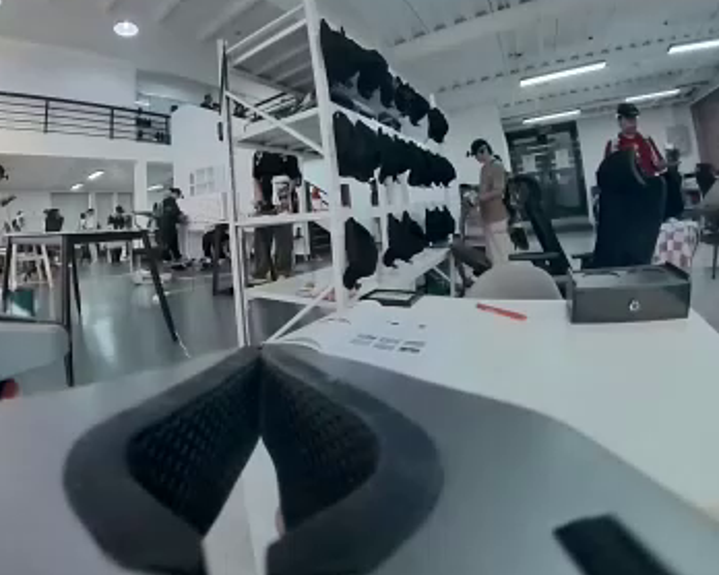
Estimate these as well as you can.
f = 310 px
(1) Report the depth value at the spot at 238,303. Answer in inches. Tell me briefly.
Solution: The spot at 238,303 sits about 57.2 inches away.
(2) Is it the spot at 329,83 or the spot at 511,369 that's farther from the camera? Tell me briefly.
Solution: It would be the spot at 329,83.
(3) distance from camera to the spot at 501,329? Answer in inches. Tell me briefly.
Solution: Depth: 25.4 inches.
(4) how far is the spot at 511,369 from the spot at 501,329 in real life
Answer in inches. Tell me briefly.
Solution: Best guess: 6.7 inches.
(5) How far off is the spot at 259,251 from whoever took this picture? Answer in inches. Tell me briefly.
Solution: 118.8 inches.
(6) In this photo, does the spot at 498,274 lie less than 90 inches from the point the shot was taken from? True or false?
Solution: True
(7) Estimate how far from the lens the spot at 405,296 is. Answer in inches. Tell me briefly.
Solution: Maybe 35.1 inches.
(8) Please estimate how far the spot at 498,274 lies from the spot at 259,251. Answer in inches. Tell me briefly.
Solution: Straight line: 95.9 inches.
